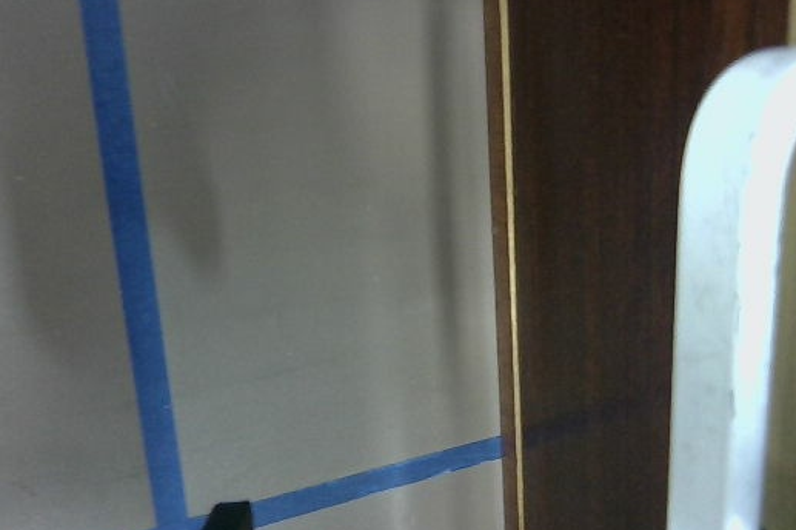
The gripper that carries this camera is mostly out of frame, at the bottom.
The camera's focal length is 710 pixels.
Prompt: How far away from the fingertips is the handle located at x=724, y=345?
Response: Approx. 2.7 in.

